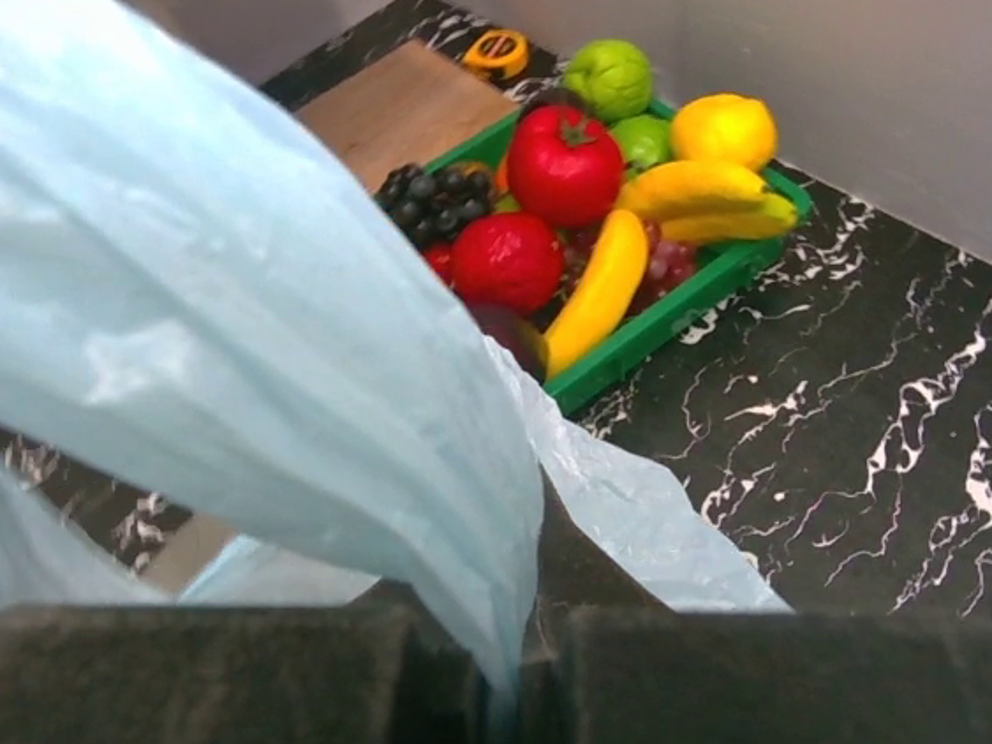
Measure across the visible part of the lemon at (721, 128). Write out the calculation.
Actual span ≈ 7.2 cm
Edges: (674, 120), (776, 138)
Span in the image = √((776 - 674)² + (138 - 120)²) = 104 px
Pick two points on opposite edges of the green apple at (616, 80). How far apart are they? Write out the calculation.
Actual span ≈ 6.7 cm
Edges: (581, 50), (646, 106)
Span in the image = √((646 - 581)² + (106 - 50)²) = 86 px
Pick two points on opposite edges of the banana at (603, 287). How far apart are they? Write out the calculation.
Actual span ≈ 11.9 cm
Edges: (558, 375), (640, 219)
Span in the image = √((640 - 558)² + (375 - 219)²) = 176 px
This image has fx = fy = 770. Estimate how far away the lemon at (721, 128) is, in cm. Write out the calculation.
Depth = focal length × actual span / span in the image = 770 × 7.2 / 104 = 53.3 cm
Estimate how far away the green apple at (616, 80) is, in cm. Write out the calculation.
Depth = focal length × actual span / span in the image = 770 × 6.7 / 86 = 60.0 cm
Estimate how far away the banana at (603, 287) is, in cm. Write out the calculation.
Depth = focal length × actual span / span in the image = 770 × 11.9 / 176 = 52.1 cm
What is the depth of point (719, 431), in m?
0.52
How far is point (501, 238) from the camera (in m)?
0.49
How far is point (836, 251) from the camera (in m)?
0.60
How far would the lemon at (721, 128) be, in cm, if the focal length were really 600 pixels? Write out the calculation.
Depth = focal length × actual span / span in the image = 600 × 7.2 / 104 = 41.5 cm
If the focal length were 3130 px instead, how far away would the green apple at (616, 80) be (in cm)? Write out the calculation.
Depth = focal length × actual span / span in the image = 3130 × 6.7 / 86 = 243.8 cm
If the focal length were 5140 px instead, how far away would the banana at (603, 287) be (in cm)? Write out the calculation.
Depth = focal length × actual span / span in the image = 5140 × 11.9 / 176 = 347.5 cm
